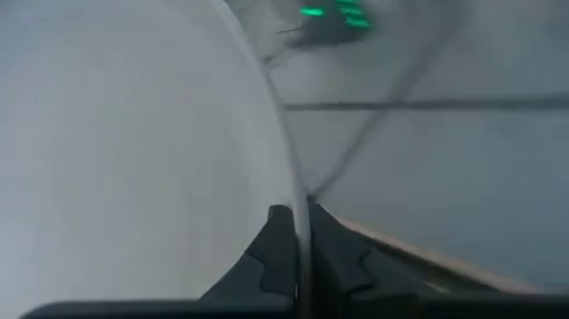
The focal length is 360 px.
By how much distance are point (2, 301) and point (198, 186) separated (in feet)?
0.323

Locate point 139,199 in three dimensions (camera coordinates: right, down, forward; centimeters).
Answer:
(-5.3, 1.5, 13.0)

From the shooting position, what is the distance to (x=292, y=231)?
0.280 ft

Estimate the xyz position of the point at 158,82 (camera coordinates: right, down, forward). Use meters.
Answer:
(-0.045, -0.027, 0.127)

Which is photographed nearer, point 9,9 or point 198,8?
point 198,8

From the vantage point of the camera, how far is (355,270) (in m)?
0.067

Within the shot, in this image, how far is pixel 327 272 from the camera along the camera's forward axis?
74mm

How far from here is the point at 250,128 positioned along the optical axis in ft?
0.388

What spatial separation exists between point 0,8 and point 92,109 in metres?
0.057

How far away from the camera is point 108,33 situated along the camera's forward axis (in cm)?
13.1

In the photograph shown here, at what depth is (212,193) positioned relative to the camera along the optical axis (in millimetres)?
124

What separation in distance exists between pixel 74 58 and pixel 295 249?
4.61 inches

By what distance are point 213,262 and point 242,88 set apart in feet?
0.195

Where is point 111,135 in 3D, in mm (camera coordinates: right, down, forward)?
(-65, -9, 133)

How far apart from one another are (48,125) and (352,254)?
12.9cm

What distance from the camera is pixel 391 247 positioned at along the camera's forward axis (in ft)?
1.533

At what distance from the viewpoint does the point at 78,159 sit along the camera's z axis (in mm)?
135

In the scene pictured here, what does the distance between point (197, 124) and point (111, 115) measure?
3.6 centimetres

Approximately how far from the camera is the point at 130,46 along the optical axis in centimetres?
12.9
